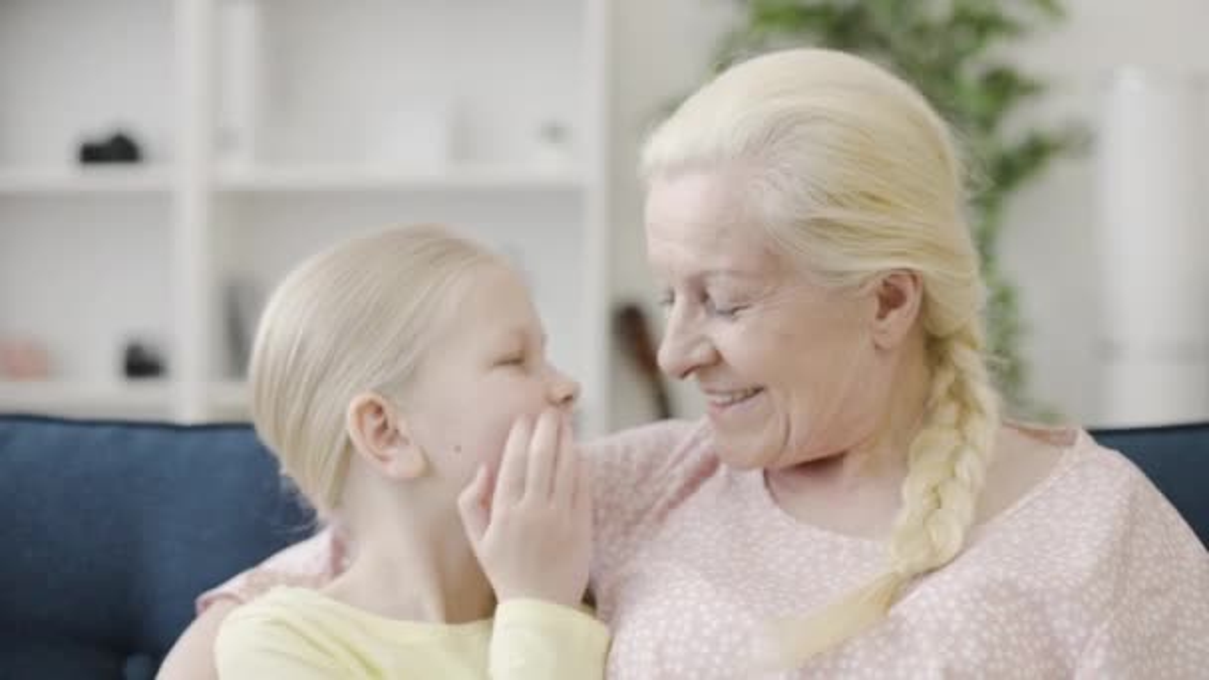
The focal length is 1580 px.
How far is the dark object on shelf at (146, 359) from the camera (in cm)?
434.4
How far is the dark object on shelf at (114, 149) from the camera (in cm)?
425.0
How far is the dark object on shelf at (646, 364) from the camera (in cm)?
429.3
